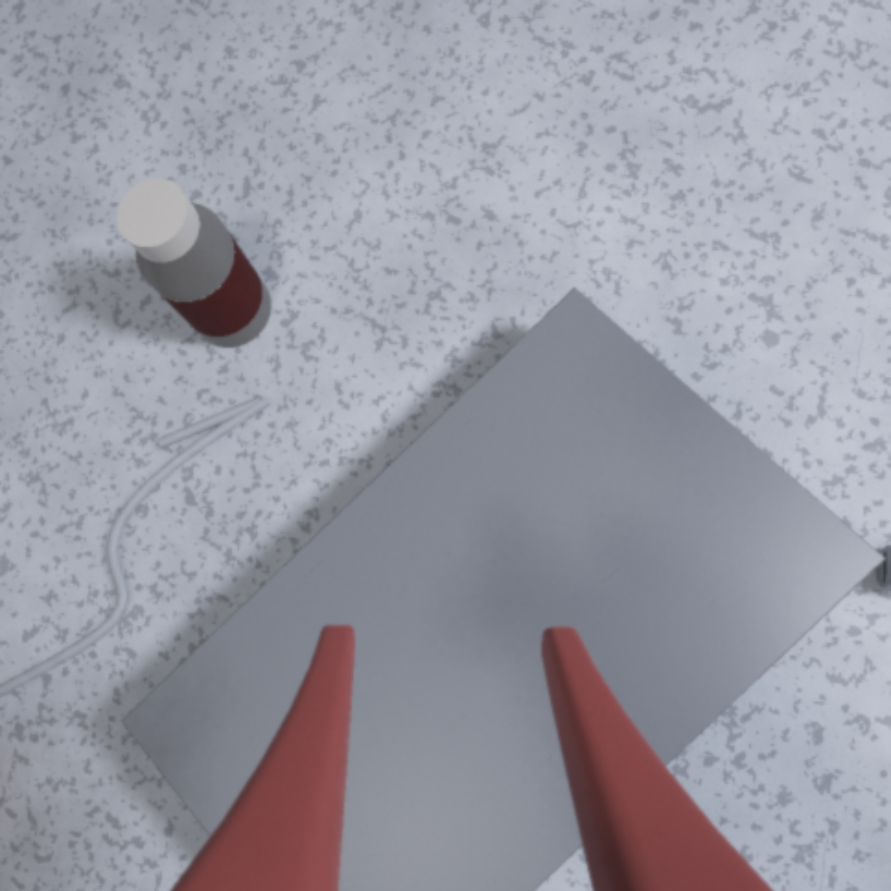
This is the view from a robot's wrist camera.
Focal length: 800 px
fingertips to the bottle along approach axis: 226 mm.
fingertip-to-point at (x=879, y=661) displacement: Right 193 mm / down 128 mm / forward 144 mm.
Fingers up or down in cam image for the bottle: Up.
